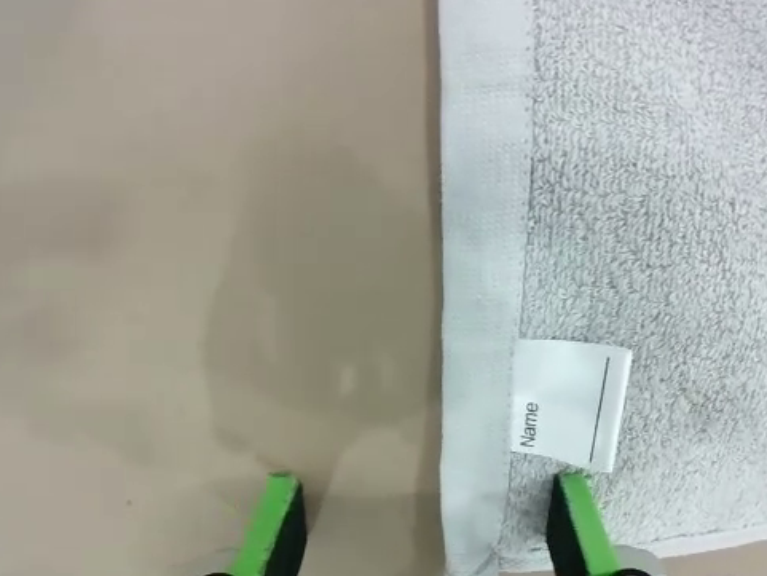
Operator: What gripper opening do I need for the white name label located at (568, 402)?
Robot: My estimate is 1.1in.
